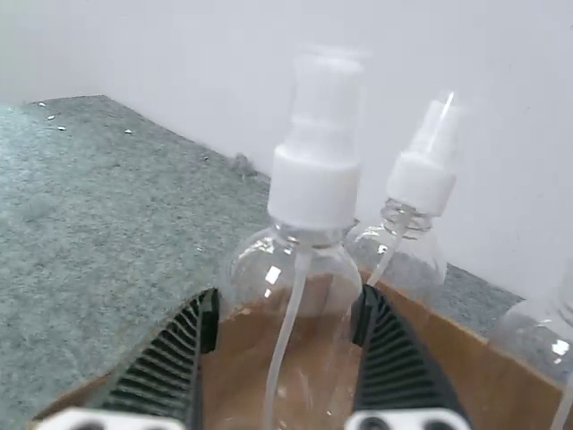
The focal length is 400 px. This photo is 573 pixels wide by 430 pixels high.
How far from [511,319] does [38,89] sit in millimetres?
810

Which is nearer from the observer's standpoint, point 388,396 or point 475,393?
point 388,396

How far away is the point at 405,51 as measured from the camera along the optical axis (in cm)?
31.8

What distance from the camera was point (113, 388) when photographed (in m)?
0.077

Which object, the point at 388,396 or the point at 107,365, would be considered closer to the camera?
the point at 388,396

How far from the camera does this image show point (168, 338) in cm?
9.6

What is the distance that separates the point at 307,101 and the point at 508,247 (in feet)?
0.922

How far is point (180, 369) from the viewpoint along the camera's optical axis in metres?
0.086

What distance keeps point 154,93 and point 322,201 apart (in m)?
0.484

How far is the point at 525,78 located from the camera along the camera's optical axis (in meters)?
0.276

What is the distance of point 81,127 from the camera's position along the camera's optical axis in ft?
1.531

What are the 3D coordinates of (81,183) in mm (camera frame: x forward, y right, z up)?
(353, -186, 28)

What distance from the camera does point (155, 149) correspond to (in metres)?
0.450

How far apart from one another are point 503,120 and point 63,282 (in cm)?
31.2

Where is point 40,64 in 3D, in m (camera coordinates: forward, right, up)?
(0.673, -0.424, 0.251)

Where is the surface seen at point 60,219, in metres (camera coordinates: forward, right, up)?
(0.299, -0.173, -0.002)

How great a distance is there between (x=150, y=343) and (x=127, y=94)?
0.535m

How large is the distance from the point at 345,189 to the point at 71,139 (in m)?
0.428

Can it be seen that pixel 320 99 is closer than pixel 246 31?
Yes

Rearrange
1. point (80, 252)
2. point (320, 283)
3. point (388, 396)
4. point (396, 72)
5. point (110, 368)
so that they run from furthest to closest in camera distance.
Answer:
point (396, 72), point (80, 252), point (110, 368), point (320, 283), point (388, 396)

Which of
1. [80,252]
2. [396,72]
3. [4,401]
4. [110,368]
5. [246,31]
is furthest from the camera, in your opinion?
[246,31]

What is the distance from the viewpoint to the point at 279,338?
0.110 meters

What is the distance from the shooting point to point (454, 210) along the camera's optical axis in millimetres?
330
